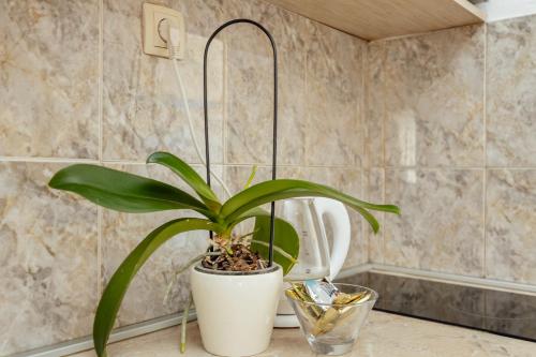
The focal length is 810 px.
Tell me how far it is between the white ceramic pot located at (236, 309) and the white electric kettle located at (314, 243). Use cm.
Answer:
23 centimetres
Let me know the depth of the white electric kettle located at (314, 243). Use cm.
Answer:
127 centimetres
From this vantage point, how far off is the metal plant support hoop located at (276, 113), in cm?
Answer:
116 centimetres
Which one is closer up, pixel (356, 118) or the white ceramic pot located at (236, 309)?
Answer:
the white ceramic pot located at (236, 309)
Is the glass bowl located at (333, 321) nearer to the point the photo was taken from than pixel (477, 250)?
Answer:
yes
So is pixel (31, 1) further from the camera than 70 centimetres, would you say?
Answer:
yes
